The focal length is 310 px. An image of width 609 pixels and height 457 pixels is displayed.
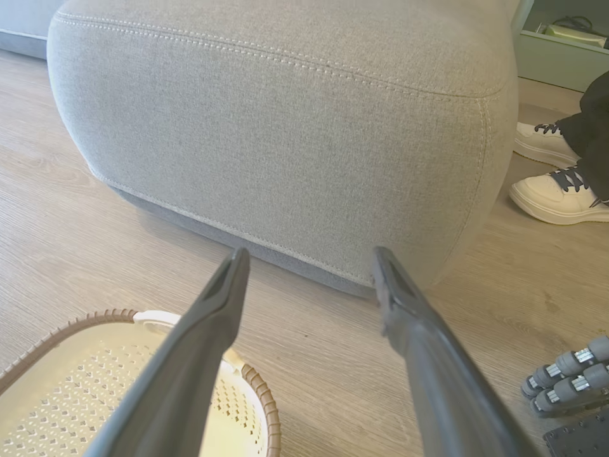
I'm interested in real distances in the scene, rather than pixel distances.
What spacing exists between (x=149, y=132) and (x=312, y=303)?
1.047 ft

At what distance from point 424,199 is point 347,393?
27.0 centimetres

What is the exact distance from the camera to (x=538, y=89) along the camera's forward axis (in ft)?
3.897

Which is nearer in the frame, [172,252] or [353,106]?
[353,106]

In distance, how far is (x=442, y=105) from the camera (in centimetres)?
23.9

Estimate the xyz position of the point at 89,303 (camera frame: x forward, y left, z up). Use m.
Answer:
(0.469, 0.316, -0.111)

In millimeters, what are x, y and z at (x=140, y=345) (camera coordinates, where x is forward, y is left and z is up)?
(315, 161, -115)

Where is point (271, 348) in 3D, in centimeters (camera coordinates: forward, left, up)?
(43.3, 4.5, -16.4)

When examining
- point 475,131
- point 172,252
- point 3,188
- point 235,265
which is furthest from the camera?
point 3,188

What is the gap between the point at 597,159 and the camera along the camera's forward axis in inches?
22.78

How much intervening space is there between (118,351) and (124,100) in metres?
0.268

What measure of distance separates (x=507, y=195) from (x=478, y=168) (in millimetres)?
553

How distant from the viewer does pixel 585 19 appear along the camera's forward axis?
117.1cm

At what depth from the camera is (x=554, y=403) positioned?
0.305 meters

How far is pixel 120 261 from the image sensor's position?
0.524 metres

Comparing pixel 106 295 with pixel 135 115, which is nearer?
pixel 135 115

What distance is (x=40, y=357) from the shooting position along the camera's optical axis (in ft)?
0.893

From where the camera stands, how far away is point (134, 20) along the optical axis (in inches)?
12.23

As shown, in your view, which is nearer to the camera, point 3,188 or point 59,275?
point 59,275

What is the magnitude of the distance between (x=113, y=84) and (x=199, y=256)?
286 millimetres

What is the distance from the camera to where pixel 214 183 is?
1.207 ft

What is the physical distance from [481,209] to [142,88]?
37.1 cm

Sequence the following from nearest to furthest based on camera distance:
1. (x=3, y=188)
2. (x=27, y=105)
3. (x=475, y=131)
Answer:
(x=475, y=131) < (x=3, y=188) < (x=27, y=105)
